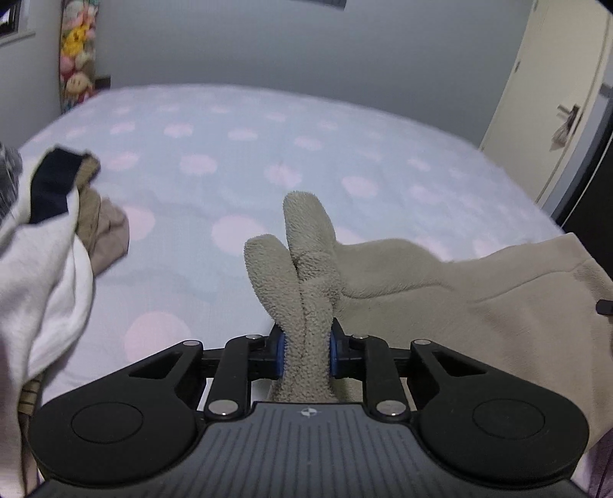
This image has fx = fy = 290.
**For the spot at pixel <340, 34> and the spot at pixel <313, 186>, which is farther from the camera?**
It's the spot at pixel <340, 34>.

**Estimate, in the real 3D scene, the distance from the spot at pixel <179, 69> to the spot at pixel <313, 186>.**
It's about 64.7 in.

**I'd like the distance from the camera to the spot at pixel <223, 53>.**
Maybe 55.3 in.

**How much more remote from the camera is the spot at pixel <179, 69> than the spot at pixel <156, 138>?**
The spot at pixel <179, 69> is farther by 36.0 in.

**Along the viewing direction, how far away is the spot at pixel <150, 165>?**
Roughly 16.8 in from the viewpoint.

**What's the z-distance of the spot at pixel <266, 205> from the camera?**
About 16.1 in from the camera.

